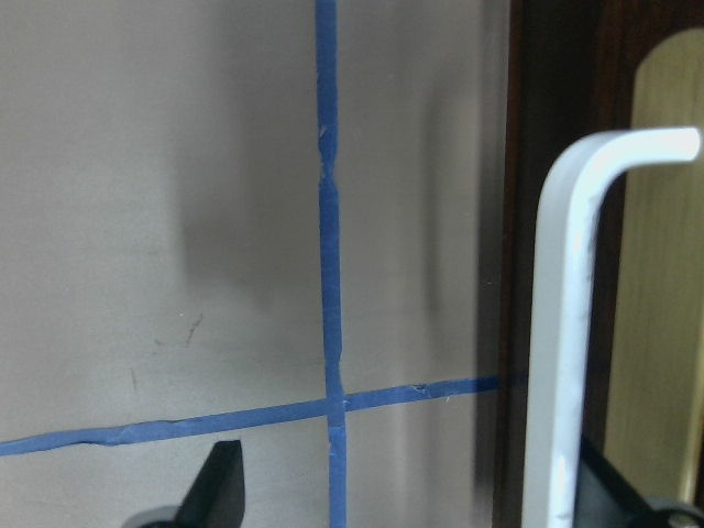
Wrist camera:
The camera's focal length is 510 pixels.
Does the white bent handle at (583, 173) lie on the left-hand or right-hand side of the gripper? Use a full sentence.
The side of the gripper that the white bent handle at (583, 173) is on is the right.
